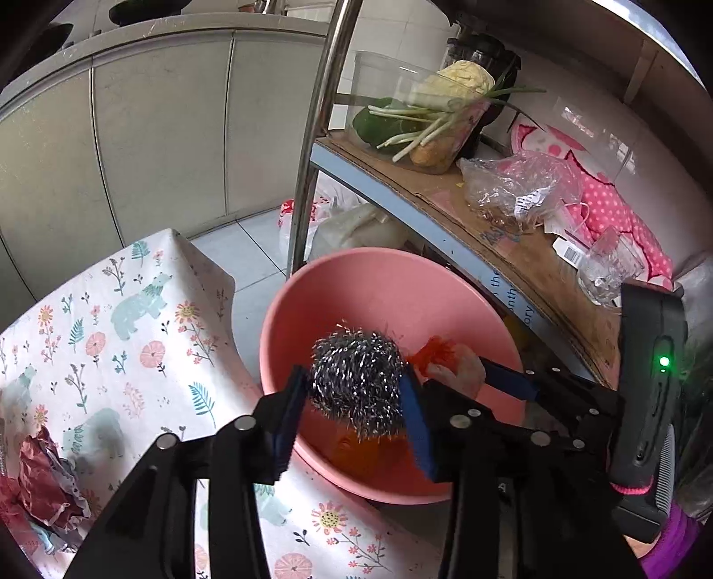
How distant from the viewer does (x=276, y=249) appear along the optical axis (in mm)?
933

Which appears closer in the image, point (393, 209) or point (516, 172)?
point (516, 172)

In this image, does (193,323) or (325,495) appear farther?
(193,323)

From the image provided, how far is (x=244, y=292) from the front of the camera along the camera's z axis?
80.0 centimetres

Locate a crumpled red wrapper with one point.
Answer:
(40, 486)

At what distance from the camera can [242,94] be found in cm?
58.4

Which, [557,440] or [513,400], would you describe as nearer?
[557,440]

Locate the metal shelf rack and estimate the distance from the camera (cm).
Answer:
(513, 236), 30.5 cm

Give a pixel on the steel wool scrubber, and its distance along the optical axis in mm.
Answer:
(357, 379), 121 mm

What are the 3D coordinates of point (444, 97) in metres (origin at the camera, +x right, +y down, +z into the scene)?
(0.114, -0.265, 0.267)

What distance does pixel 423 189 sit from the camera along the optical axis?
0.33 m

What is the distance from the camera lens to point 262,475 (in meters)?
0.07

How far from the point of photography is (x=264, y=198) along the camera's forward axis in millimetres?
969

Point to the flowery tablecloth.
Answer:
[112, 321]

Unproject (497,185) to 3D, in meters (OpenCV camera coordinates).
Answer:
(0.165, -0.137, 0.268)

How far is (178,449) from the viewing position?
62 mm

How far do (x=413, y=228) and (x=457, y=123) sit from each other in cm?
17.1

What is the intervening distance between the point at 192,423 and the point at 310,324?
13.7cm

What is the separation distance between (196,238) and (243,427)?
1.00 metres

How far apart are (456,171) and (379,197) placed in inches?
6.63

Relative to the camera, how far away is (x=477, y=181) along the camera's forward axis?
291 millimetres
